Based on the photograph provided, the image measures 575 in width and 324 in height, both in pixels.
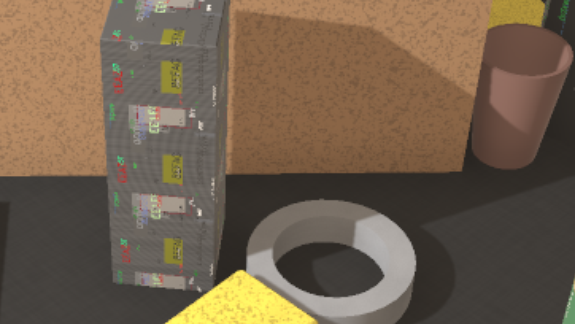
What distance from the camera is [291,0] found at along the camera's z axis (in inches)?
34.22

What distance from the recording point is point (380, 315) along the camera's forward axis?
83.8 centimetres

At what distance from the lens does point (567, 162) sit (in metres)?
0.99

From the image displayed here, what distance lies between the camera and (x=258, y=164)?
37.70 inches

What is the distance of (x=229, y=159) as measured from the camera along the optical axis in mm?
953

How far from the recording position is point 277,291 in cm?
84.0

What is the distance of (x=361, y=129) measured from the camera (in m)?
0.94

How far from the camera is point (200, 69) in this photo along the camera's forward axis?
0.75 metres
